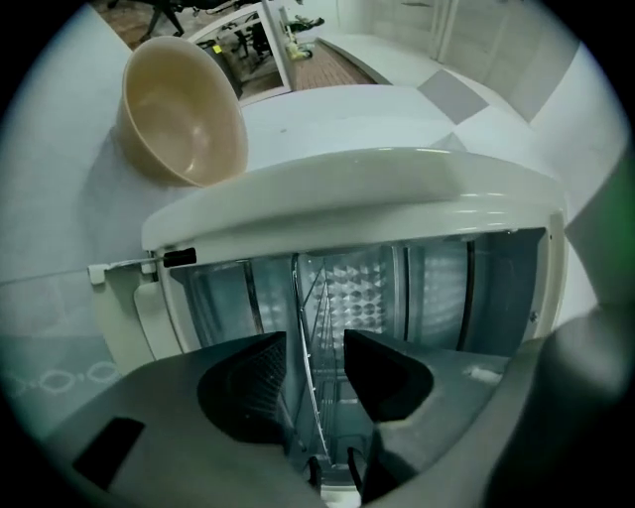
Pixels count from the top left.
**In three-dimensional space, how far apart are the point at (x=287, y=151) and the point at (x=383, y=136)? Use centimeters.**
39.8 centimeters

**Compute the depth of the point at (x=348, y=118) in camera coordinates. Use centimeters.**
43.4 centimeters

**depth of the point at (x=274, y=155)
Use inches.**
19.8 inches

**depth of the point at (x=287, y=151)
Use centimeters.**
50.2 centimeters

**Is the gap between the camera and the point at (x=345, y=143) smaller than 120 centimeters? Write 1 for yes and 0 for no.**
1

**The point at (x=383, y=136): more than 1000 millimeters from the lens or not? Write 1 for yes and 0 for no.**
0

